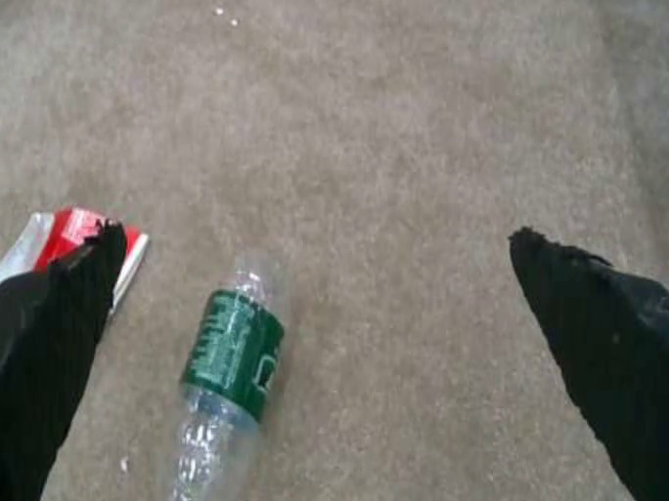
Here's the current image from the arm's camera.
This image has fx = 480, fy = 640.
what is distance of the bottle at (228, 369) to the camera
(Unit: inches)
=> The estimated depth of the bottle at (228, 369) from the camera is 11.9 inches.
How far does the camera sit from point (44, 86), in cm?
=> Point (44, 86) appears at a camera distance of 51.6 centimetres.
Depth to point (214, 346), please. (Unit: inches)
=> Point (214, 346) appears at a camera distance of 12.1 inches.
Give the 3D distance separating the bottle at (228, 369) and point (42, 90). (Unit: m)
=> The direct distance between the bottle at (228, 369) and point (42, 90) works out to 0.393 metres.
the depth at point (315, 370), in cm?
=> In this image, the depth of point (315, 370) is roughly 36.5 centimetres.
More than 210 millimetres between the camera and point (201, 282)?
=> Yep.
